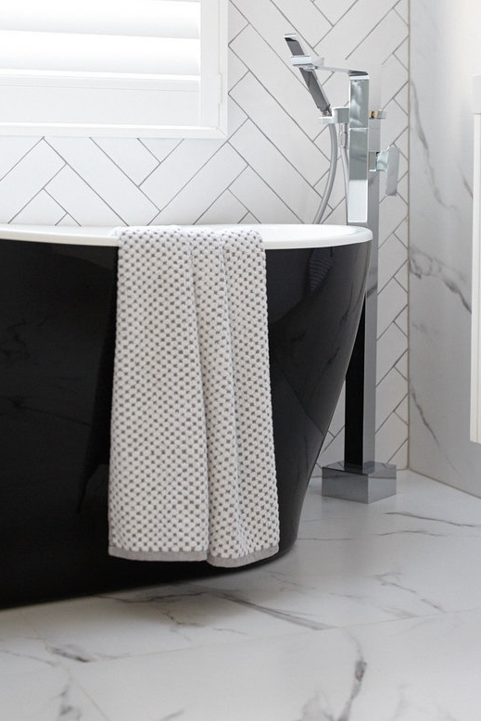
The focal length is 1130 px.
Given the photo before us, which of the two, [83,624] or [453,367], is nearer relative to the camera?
[83,624]

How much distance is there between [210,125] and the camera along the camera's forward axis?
2720 millimetres

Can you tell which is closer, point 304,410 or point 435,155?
point 304,410

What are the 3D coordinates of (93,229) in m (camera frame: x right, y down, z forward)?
(-0.34, -0.31, 2.60)

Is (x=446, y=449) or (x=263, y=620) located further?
(x=446, y=449)

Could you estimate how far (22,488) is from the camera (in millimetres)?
1840

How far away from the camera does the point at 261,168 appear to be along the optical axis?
280 cm

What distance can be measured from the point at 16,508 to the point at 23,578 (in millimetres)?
141

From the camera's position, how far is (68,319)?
1813mm

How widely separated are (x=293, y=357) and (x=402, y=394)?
102 cm

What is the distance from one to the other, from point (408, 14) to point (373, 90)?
1.58ft

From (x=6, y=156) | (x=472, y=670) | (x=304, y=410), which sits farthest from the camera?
(x=6, y=156)

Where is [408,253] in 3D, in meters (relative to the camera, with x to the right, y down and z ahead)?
(0.44, -0.28, 2.98)

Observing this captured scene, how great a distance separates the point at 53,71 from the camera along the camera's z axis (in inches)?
99.6

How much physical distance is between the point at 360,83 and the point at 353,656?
4.32 ft

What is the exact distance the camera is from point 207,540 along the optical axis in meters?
1.91

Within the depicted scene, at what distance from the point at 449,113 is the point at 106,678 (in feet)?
5.53

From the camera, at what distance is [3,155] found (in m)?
2.54

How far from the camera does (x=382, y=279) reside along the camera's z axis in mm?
2946

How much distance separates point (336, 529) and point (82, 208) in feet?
3.05

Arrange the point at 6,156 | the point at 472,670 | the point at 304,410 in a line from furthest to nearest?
the point at 6,156, the point at 304,410, the point at 472,670

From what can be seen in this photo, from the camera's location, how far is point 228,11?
8.89 ft

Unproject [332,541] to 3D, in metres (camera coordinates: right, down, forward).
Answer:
(0.19, 0.37, 2.38)
